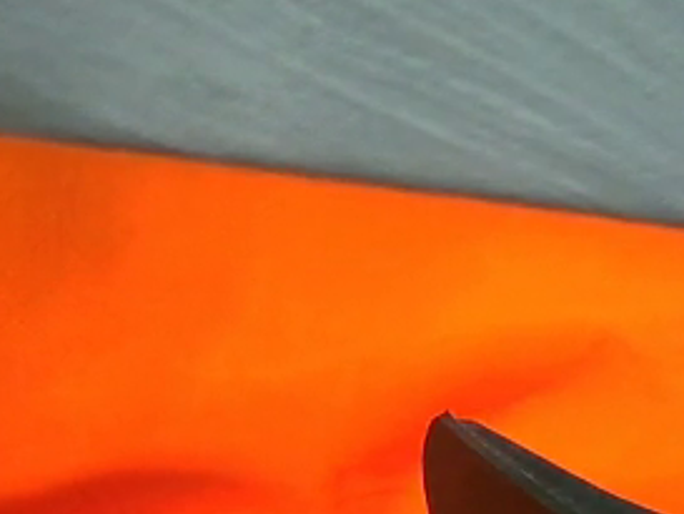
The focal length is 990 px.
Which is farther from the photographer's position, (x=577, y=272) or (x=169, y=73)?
(x=577, y=272)

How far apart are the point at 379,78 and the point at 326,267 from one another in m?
0.045

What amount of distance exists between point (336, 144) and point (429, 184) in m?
0.031

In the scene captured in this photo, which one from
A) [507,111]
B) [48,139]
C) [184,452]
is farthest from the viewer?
[507,111]

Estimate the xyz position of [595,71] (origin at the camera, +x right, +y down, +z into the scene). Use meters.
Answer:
(0.065, -0.048, 0.275)

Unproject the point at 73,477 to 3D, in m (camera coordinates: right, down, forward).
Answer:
(-0.057, 0.047, 0.202)

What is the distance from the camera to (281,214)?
0.222 meters

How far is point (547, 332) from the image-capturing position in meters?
0.277

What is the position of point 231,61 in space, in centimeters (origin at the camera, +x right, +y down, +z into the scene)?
(-2.3, -4.1, 20.9)

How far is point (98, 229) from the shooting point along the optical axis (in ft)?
0.635

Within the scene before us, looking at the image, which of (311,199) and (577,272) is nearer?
(311,199)

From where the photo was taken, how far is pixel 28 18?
18.1cm

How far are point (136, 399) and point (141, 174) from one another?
49mm

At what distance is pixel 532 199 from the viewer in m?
0.271

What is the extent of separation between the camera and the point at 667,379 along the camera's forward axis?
0.311 meters

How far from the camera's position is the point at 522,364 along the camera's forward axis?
0.273 meters

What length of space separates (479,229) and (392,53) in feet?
0.169

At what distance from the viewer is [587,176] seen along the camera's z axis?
0.282 m

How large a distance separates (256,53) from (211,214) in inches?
1.39

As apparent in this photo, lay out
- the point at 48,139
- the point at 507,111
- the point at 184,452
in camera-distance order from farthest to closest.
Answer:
the point at 507,111, the point at 184,452, the point at 48,139

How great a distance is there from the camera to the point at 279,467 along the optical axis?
23.2 cm

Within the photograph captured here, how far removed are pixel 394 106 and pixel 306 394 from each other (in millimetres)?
70

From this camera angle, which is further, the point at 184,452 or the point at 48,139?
the point at 184,452
